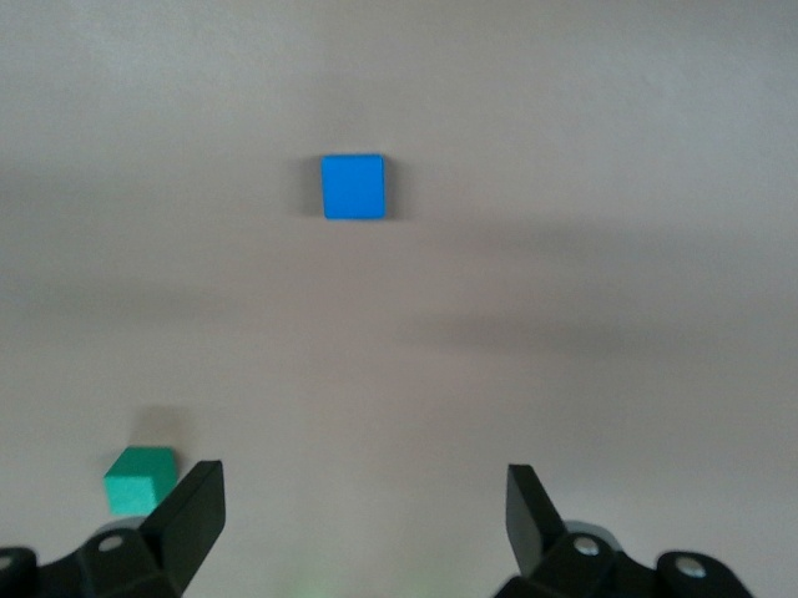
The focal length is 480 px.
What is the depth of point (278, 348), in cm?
48.7
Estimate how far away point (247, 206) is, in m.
0.44
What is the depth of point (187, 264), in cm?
45.2
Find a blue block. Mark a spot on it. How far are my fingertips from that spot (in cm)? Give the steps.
Where the fingertips would meet: at (370, 476), depth: about 16.4 cm
Blue block: at (353, 180), depth: about 38.6 cm
Ahead = object depth - fingertip depth = 38.6 - 16.4 = 22.2 cm
Right of the fingertips: about -2.8 cm
Down from the fingertips: about -15.6 cm
Distance = sqrt(ahead^2 + right^2 + down^2) = sqrt(22.2^2 + (-2.8)^2 + (-15.6)^2) = 27.3 cm
